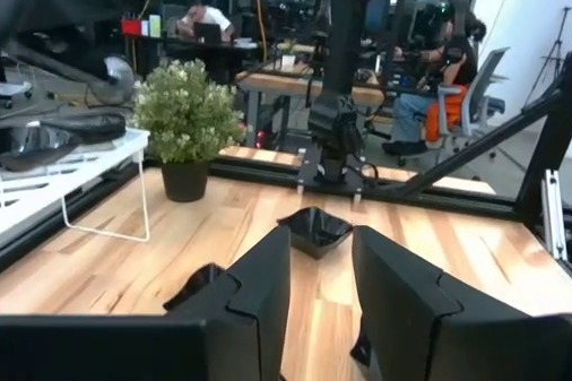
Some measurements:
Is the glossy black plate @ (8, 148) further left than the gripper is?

Yes.

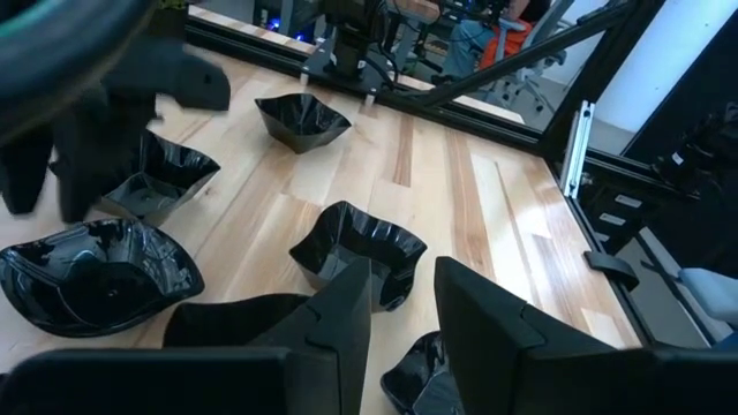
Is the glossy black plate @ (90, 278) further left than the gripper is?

Yes.

